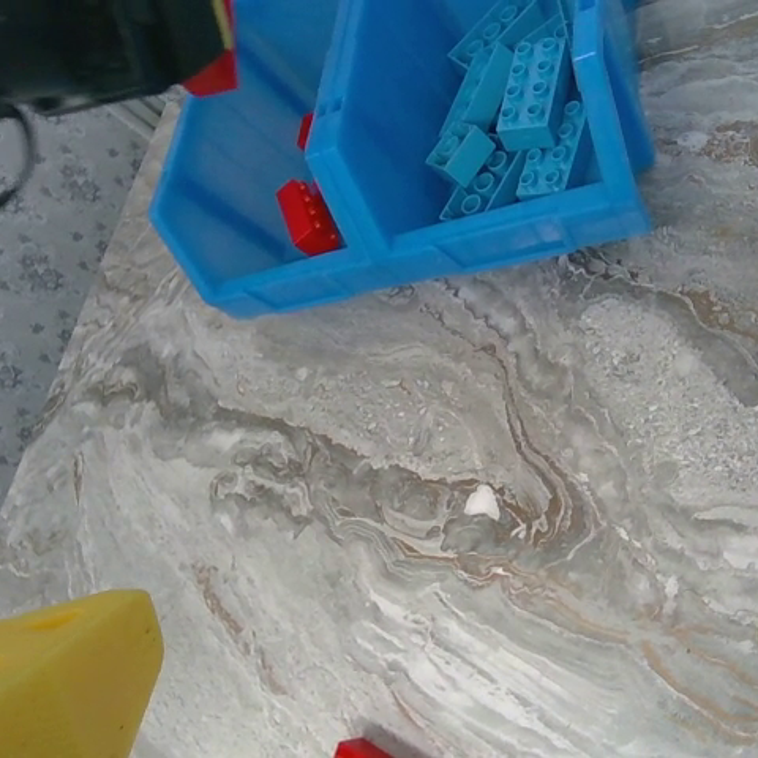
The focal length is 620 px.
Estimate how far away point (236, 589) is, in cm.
40.2
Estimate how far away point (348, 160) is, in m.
0.33
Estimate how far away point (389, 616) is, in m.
0.34
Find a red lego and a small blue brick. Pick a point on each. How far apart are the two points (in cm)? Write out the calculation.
Red lego: at (313, 229), depth ≈ 44.6 cm
Small blue brick: at (537, 87), depth ≈ 36.3 cm
Difference across the image ≈ 16.4 cm
Depth difference = 44.6 − 36.3 = 8.3 cm
Straight-line distance = √(difference across the image² + depth difference²) = √(16.4² + 8.3²) = 18.4 cm
